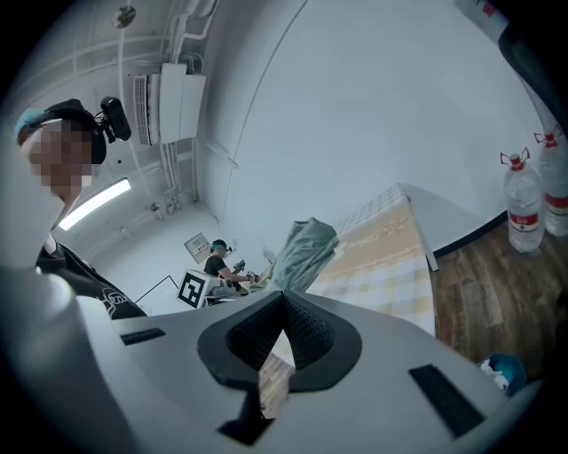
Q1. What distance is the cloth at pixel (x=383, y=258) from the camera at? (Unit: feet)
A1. From where the picture was taken, the cloth at pixel (x=383, y=258) is about 1.1 ft away.

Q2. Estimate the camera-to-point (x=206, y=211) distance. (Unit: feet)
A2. From where the picture was taken, point (x=206, y=211) is about 9.9 ft away.

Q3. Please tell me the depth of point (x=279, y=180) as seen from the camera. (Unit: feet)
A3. Seen from the camera, point (x=279, y=180) lies at a depth of 4.4 ft.

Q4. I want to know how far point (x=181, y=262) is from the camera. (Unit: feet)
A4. Measured from the camera, point (x=181, y=262) is 7.5 ft away.

